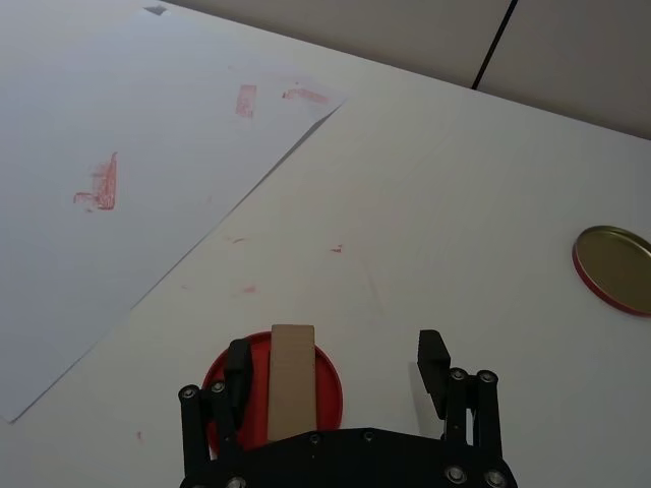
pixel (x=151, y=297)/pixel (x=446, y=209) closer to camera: pixel (x=151, y=297)
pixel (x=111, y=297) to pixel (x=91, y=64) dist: 21.5 cm
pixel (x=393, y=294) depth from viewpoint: 23.9 cm
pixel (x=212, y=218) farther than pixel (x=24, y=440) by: 8.2 cm
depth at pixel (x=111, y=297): 21.4 cm
